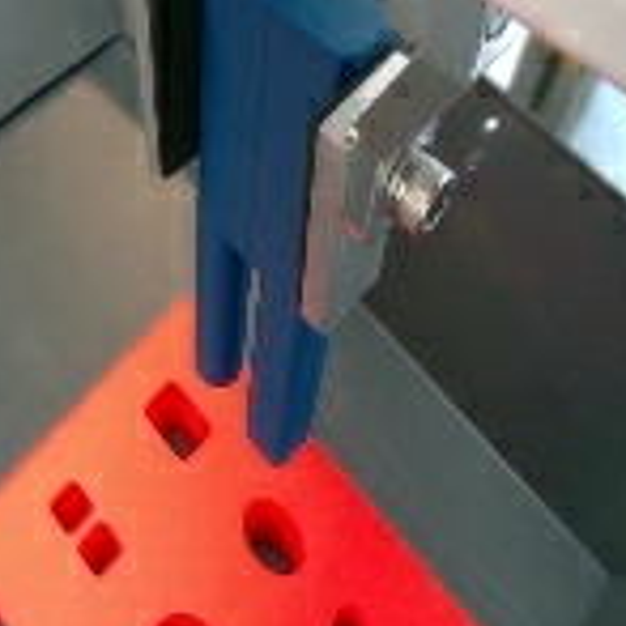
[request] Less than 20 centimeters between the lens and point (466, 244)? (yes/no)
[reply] no
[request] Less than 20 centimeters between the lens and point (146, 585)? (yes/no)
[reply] no
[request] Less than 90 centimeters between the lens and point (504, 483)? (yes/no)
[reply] yes
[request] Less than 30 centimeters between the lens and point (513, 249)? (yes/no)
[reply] no
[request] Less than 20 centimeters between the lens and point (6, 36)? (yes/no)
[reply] no
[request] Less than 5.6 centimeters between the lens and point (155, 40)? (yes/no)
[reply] no
